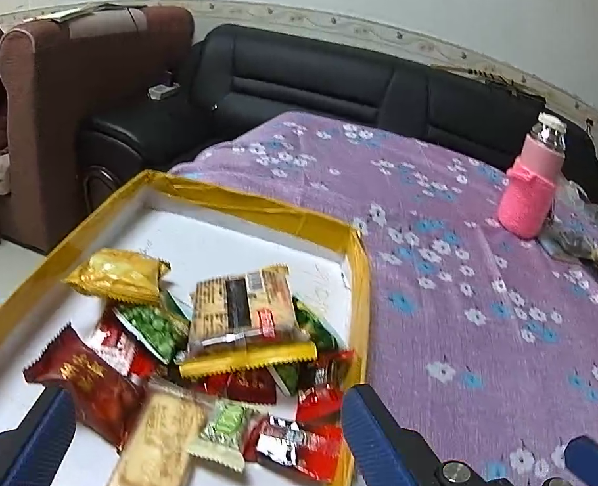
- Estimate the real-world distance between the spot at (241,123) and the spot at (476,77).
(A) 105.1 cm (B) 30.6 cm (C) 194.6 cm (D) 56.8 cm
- (A)
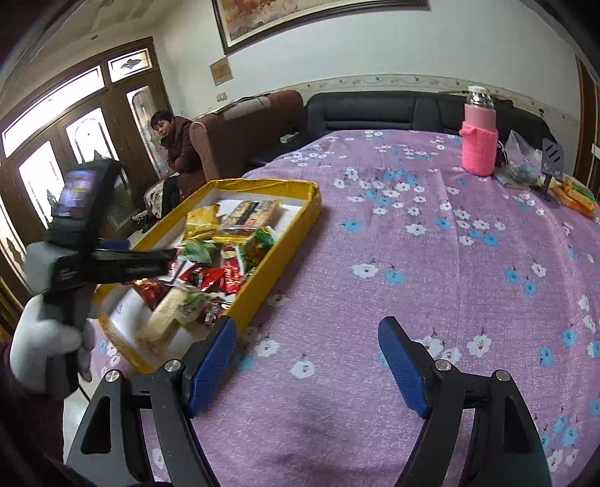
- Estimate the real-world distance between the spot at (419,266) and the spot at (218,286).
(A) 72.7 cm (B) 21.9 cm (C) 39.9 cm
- (B)
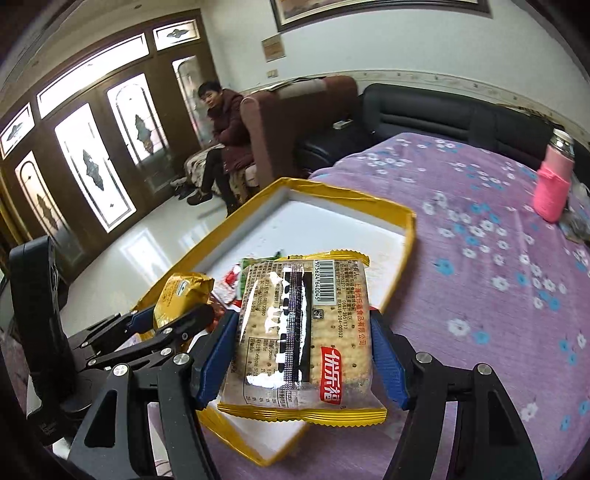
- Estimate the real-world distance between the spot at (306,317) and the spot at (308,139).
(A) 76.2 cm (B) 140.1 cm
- (B)
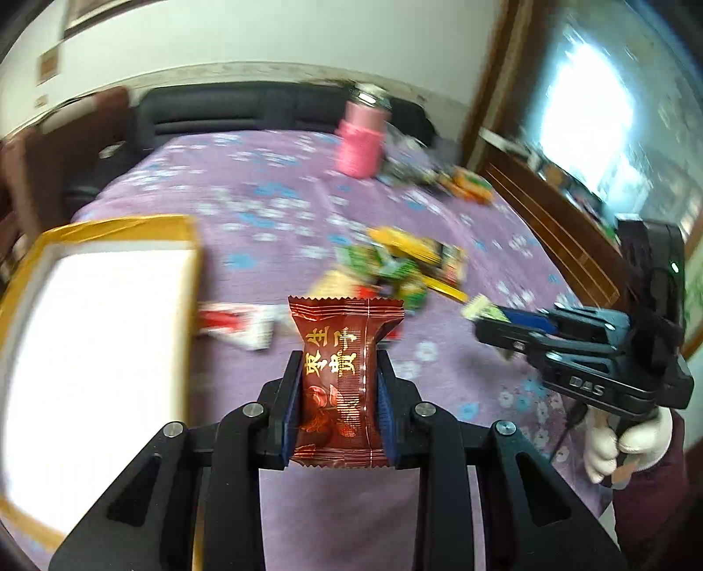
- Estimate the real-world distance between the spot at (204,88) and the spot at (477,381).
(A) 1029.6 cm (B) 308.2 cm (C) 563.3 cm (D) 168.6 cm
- (D)
